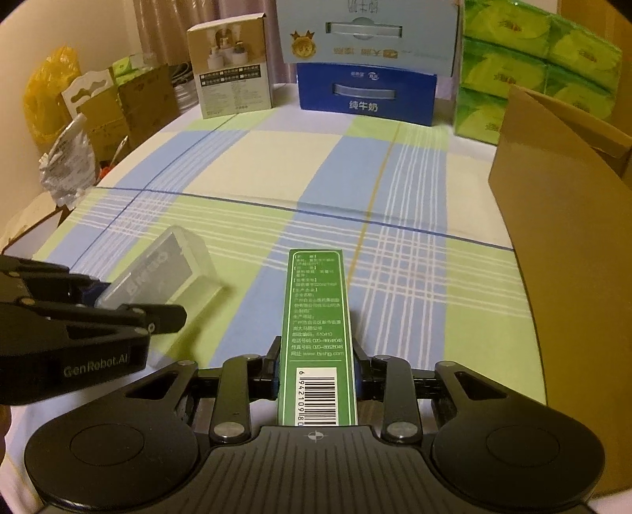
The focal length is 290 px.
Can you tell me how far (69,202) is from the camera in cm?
74.2

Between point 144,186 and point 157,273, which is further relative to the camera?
point 144,186

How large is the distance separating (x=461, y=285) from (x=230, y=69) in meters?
0.48

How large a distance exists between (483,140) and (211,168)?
39.6cm

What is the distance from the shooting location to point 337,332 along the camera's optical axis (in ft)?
0.38

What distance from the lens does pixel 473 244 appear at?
0.24m

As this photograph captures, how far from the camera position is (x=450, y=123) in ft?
1.35

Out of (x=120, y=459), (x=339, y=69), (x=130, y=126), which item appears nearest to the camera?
(x=120, y=459)

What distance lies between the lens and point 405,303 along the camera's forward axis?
7.99 inches

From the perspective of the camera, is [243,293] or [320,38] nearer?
[243,293]

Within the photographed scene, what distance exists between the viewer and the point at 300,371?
10.3 centimetres

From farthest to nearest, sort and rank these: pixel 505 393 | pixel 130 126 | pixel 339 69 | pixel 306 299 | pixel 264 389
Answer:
pixel 130 126 > pixel 339 69 > pixel 306 299 > pixel 264 389 > pixel 505 393

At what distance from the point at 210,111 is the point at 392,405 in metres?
0.55

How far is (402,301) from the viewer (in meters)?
0.20

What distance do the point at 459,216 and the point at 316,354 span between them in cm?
22.4

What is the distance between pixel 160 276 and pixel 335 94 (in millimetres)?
406

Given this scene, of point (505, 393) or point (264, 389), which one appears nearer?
point (505, 393)

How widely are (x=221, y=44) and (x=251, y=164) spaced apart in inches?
10.07

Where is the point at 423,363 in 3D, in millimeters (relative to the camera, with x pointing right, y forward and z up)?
(68, 172, -57)

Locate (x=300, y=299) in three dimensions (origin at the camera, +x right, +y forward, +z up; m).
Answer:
(-0.006, 0.127, -0.011)

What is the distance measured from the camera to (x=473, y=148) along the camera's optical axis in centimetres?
35.8

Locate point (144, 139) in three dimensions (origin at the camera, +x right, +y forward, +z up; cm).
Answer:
(-68.3, 95.5, 53.8)

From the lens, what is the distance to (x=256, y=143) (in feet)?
1.25
